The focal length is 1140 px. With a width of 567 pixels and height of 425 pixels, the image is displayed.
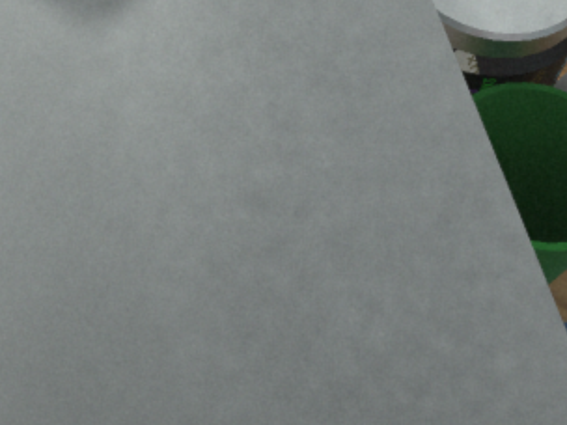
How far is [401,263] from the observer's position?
0.227 meters

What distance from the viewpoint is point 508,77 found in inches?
17.67

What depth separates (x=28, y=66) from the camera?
24.0cm

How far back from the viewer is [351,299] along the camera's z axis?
223mm

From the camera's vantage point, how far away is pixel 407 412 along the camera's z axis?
0.700 feet

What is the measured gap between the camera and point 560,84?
1.724 ft

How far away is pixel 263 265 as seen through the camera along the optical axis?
0.735 ft
